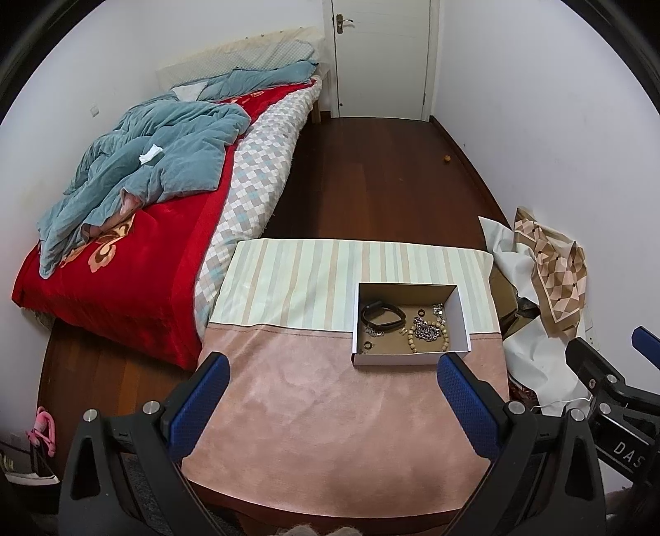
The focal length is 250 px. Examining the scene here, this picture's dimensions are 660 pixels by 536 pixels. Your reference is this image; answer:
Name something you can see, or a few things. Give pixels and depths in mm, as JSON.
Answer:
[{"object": "bed", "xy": [255, 173], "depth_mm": 704}, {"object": "red blanket", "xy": [123, 280], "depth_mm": 461}, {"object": "dark wooden floor", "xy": [383, 177], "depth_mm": 1434}, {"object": "crumpled blue-grey quilt", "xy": [165, 165], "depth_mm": 595}]

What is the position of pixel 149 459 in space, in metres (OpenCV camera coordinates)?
(-0.050, 0.049, 0.042)

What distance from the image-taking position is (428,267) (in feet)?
1.67

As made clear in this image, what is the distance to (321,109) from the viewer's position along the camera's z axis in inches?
77.81

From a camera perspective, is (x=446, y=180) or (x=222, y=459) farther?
(x=446, y=180)

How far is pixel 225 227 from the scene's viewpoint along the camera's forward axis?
567 millimetres

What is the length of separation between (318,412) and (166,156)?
0.83 meters

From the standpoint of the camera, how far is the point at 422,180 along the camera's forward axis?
4.659ft

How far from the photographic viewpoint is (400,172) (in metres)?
1.47

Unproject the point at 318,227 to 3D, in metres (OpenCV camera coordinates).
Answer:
(-0.064, -0.254, 1.218)

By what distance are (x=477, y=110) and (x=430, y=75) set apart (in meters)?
0.86

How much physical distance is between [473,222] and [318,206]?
0.86 meters

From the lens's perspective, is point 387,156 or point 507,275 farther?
point 387,156

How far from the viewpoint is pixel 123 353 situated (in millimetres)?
848

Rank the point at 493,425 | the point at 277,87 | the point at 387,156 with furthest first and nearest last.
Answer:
the point at 387,156 → the point at 277,87 → the point at 493,425

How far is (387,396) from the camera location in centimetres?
37.2

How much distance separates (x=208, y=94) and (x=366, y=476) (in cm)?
230.5

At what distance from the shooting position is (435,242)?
1.14 meters
